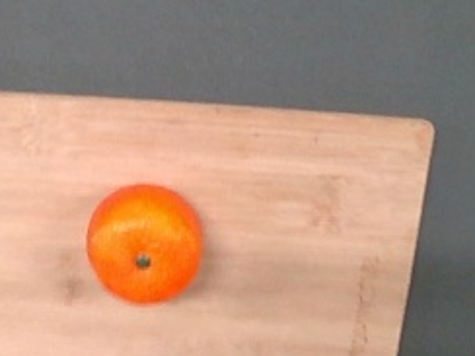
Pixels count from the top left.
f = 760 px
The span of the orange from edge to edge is 0.064 m.
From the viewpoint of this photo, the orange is 0.414 m away.
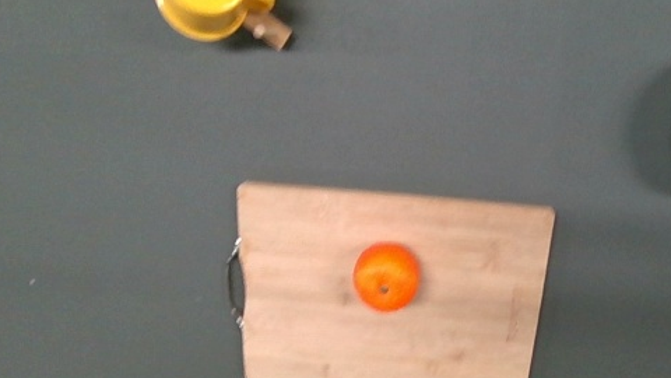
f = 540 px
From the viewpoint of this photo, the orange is 0.531 m away.
